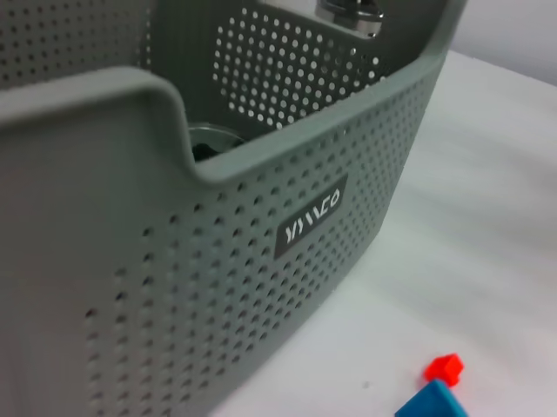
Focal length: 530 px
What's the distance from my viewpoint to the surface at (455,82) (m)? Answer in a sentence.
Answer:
Relative to the camera, the surface at (455,82) sits at a depth of 0.734 metres.
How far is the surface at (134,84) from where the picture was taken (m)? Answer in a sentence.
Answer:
The surface at (134,84) is at a depth of 0.117 metres.
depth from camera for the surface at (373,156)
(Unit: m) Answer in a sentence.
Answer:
In this image, the depth of the surface at (373,156) is roughly 0.285 metres.
